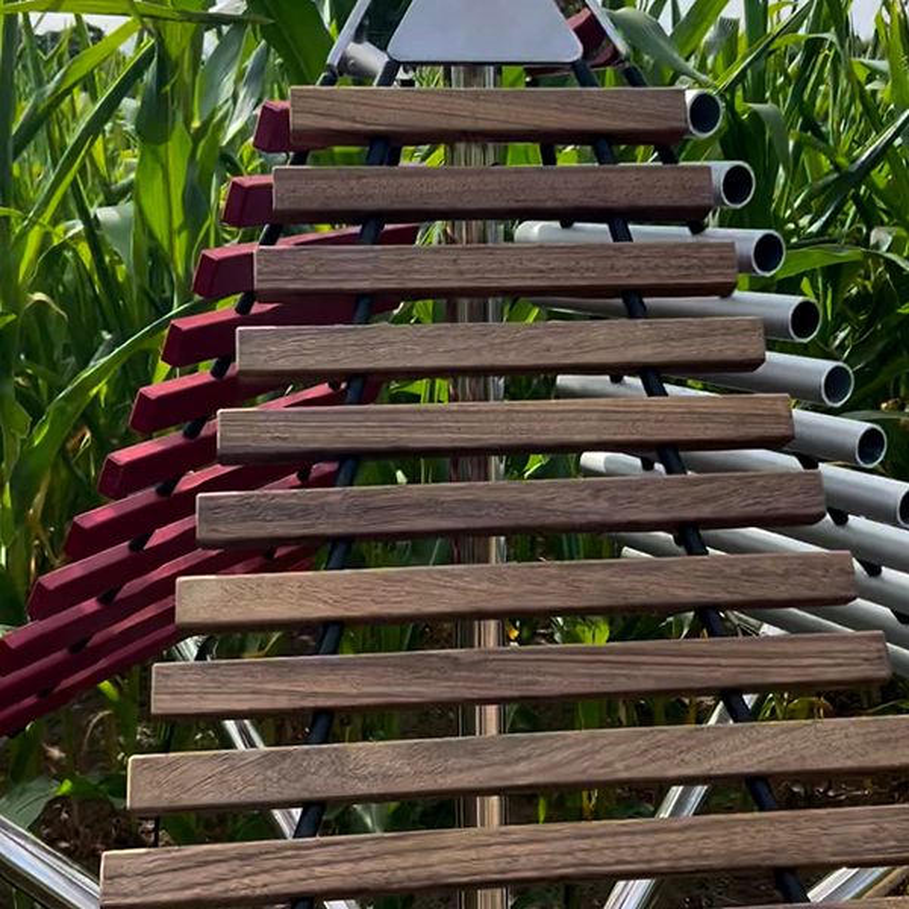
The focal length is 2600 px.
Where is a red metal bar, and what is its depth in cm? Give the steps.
Position in the image: (118, 608)
Endpoints: (0, 656), (312, 547)
Apparent size = √((312 - 0)² + (656 - 547)²) = 330 px
Real size ≈ 32.5 cm
Depth = focal length × real size / apparent size = 2600 × 32.5 / 330 = 256.1 cm
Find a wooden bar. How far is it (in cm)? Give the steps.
Position in the image: (515, 765)
Endpoints: (134, 784), (903, 741)
Apparent size = √((903 - 134)² + (784 - 741)²) = 770 px
Real size ≈ 59.9 cm
Depth = focal length × real size / apparent size = 2600 × 59.9 / 770 = 202.3 cm
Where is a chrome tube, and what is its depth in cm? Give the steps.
Position in the image: (808, 421)
Endpoints: (559, 376), (884, 449)
Apparent size = √((884 - 559)² + (449 - 376)²) = 333 px
Real size ≈ 30.1 cm
Depth = focal length × real size / apparent size = 2600 × 30.1 / 333 = 235.0 cm
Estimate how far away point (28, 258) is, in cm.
333.1
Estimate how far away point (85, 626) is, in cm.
255.5
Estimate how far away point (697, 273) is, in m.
2.353
